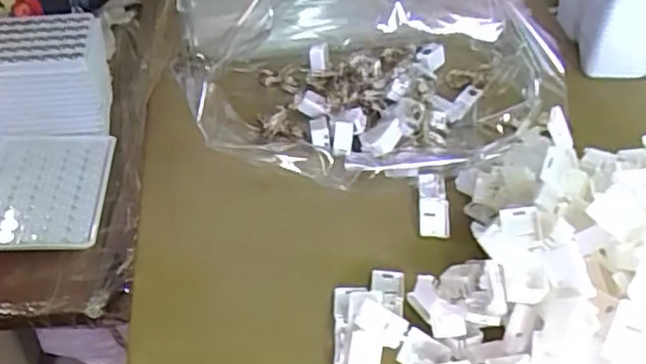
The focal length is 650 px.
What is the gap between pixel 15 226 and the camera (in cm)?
45.6

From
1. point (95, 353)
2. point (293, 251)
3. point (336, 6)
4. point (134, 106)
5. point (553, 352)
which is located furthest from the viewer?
point (95, 353)

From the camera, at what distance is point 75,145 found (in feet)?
1.693

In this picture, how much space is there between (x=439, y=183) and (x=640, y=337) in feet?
0.661

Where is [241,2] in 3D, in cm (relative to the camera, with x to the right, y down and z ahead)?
(-8.0, -17.5, 63.1)

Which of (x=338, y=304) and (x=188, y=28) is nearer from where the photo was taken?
(x=338, y=304)

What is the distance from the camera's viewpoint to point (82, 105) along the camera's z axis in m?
0.520

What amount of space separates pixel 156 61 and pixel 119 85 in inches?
1.74

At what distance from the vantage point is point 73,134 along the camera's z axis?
1.695 ft

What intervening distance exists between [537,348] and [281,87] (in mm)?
337

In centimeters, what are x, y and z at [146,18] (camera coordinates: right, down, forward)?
(-18.9, -17.5, 68.8)

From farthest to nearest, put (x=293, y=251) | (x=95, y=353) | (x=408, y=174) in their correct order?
(x=95, y=353)
(x=408, y=174)
(x=293, y=251)

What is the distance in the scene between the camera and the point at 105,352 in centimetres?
105.4

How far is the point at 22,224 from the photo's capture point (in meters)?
0.457

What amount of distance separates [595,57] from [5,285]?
526mm

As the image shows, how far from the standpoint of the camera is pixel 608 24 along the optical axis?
57.6cm

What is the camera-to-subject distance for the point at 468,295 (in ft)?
1.192

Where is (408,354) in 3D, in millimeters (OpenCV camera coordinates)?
(47, 95, 353)

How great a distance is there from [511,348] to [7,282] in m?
0.337

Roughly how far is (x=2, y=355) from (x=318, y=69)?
0.370 m

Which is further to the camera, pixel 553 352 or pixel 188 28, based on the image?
pixel 188 28

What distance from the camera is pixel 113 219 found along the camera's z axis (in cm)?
48.7

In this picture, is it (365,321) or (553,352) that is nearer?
(553,352)
